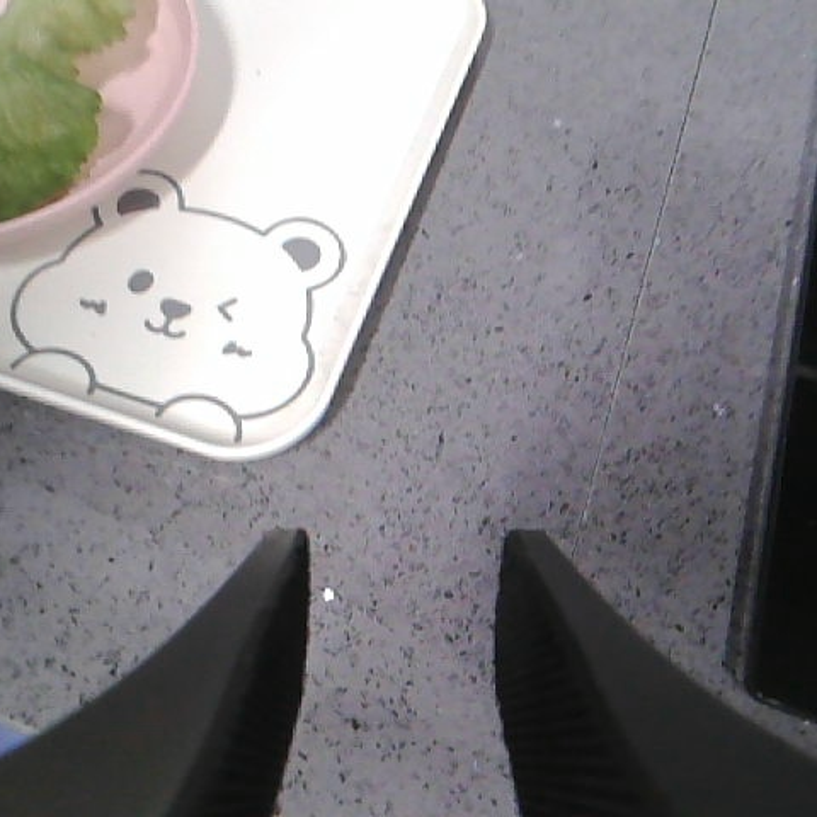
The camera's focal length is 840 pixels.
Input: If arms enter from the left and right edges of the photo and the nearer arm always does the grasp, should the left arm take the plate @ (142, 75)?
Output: yes
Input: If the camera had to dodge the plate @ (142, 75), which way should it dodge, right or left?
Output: right
